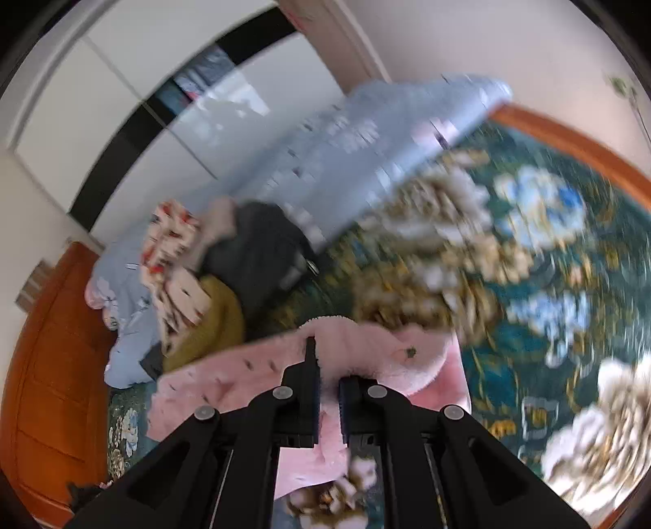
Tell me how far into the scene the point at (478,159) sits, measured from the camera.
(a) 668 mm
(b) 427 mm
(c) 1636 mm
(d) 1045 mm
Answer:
(b) 427 mm
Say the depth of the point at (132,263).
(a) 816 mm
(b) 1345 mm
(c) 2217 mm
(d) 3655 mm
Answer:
(a) 816 mm
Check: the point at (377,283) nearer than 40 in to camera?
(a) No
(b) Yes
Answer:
(b) Yes
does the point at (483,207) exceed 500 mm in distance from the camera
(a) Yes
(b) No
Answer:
(b) No
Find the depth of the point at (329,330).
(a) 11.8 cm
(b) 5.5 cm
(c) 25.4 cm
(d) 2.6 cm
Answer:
(a) 11.8 cm
